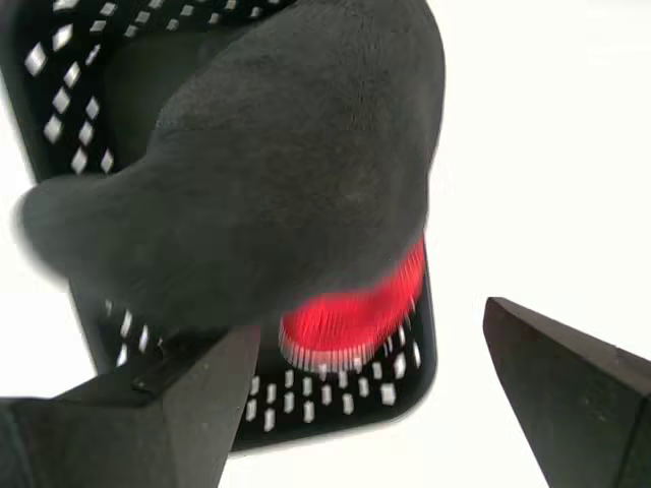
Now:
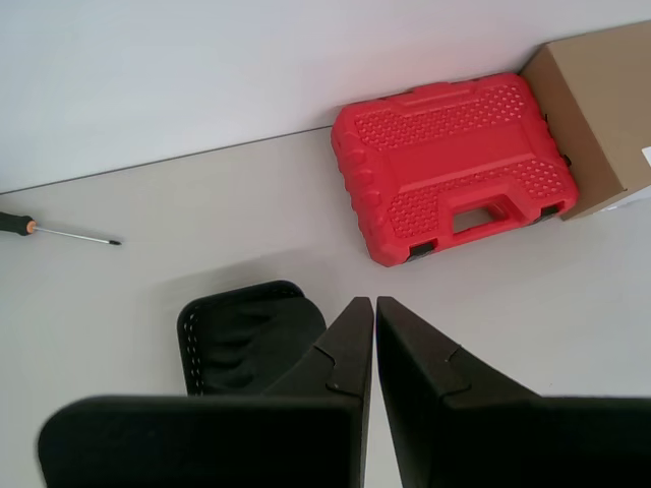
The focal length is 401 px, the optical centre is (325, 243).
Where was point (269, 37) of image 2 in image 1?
out of view
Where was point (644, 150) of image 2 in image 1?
out of view
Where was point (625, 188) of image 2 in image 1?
out of view
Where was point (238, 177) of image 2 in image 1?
out of view
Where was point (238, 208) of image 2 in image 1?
out of view
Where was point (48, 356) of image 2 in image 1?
out of view
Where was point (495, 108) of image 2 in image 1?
out of view
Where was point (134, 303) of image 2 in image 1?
out of view
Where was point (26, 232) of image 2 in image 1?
out of view
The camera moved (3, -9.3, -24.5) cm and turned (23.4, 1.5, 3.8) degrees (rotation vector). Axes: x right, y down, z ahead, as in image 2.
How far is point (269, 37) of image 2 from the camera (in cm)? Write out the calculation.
Match in image 1: out of view, so can't triangulate
Depth ~ 33.9 cm
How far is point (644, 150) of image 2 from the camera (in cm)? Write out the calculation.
Match in image 1: out of view, so can't triangulate
Depth ~ 43.2 cm
